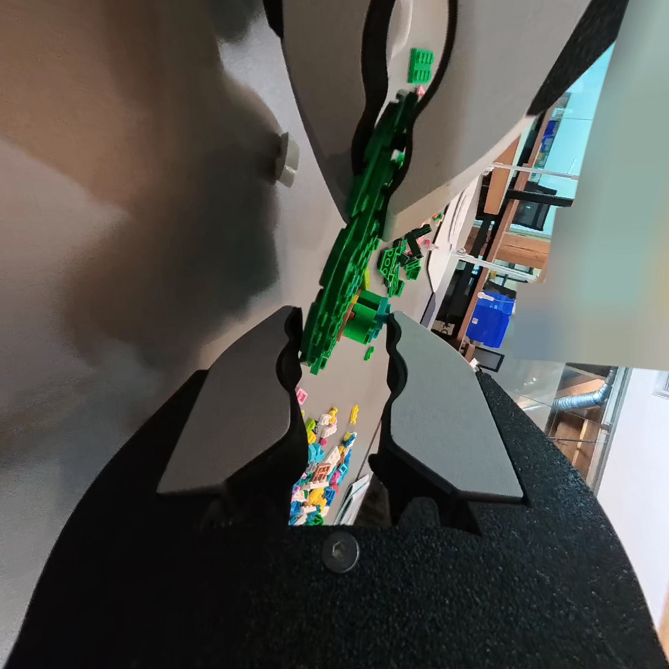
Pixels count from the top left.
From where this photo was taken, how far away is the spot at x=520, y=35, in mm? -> 60 millimeters.
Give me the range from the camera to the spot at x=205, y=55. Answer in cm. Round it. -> 8 centimeters.
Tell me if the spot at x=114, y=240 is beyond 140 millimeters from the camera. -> No.
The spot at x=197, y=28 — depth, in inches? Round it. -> 3 inches.
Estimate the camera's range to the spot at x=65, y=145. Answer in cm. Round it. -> 7 centimeters.
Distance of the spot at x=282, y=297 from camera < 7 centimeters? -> No.
